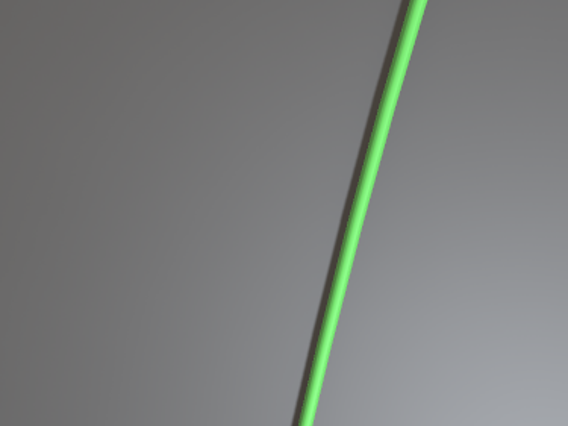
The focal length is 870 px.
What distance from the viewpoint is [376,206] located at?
271 mm

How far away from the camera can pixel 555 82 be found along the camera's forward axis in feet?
0.86

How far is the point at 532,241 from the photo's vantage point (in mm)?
278

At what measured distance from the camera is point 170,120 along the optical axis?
25.9 cm

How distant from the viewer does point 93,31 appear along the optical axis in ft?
0.82

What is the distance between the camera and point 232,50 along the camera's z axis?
0.25m

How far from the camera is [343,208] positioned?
0.27 m
